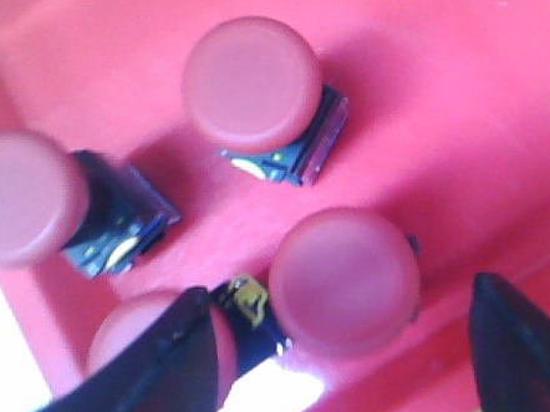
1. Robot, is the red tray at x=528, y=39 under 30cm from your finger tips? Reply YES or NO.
YES
